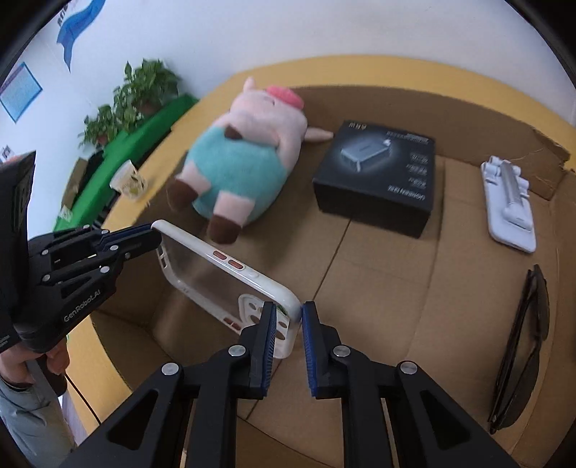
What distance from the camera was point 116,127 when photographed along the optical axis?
0.837 m

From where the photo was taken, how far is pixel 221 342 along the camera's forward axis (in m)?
0.187

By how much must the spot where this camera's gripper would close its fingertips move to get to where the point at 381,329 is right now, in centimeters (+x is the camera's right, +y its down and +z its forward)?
(7.1, 2.4, 2.1)

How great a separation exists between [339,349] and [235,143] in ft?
0.563

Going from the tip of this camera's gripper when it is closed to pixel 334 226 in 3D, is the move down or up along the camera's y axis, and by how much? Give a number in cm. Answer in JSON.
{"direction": "up", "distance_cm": 5.9}

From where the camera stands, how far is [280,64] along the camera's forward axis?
1.844 feet

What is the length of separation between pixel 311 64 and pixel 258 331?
71.0 cm

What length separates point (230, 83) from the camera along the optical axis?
61.4 cm

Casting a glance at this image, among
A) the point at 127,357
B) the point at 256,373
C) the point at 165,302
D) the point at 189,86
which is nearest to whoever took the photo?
the point at 256,373

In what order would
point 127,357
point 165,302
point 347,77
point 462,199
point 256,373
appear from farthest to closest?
point 347,77
point 165,302
point 462,199
point 127,357
point 256,373

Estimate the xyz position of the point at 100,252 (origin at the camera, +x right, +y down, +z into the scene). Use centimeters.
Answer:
(-14.1, 0.1, 12.3)

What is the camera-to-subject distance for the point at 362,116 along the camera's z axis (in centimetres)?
21.7

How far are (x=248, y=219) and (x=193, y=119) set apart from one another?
53.7 centimetres

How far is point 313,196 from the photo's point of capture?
22.9 centimetres

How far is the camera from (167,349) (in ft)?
0.661

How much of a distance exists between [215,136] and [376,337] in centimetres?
21.1

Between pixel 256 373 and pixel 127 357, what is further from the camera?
pixel 127 357

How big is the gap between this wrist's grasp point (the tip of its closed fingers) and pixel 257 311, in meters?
0.045

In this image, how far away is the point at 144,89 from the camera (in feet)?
2.158

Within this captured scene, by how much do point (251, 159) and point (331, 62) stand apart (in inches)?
22.08

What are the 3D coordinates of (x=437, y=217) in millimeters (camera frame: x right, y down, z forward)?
(142, -31, 173)

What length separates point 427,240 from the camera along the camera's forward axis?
16.8 centimetres

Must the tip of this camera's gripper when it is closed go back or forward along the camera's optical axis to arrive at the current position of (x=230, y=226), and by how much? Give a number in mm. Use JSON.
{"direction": "forward", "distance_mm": 36}

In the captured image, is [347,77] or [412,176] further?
[347,77]

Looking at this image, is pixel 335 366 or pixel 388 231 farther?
pixel 388 231

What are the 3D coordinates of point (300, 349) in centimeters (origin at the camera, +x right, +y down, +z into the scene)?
(1.0, 7.9, 16.4)

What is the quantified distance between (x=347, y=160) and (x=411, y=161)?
5.8 cm
